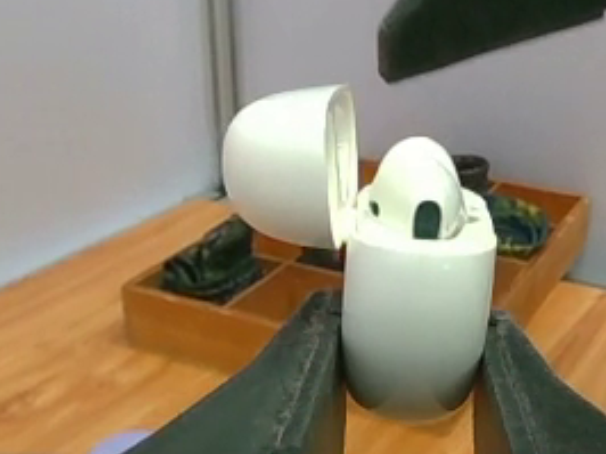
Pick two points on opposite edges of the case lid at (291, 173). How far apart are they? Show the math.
Physical size ~ 2.1 cm
Edge pixels: (283, 92), (298, 242)
Apparent size = sqrt((298 - 283)**2 + (242 - 92)**2) = 151 px
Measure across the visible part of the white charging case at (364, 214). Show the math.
Physical size ~ 4.8 cm
Edge pixels: (286, 91), (472, 384)
Apparent size = sqrt((472 - 286)**2 + (384 - 91)**2) = 347 px
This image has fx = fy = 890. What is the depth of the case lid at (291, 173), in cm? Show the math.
Depth = focal length * physical size / apparent size = 890 * 2.1 / 151 = 12.4 cm
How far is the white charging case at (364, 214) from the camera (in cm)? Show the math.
Depth = focal length * physical size / apparent size = 890 * 4.8 / 347 = 12.3 cm
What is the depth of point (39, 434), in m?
0.559
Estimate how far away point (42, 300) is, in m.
0.728
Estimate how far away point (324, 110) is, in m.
0.123
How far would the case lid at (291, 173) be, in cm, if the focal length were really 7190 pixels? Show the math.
Depth = focal length * physical size / apparent size = 7190 * 2.1 / 151 = 100.0 cm
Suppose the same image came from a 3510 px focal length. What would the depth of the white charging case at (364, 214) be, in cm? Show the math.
Depth = focal length * physical size / apparent size = 3510 * 4.8 / 347 = 48.6 cm
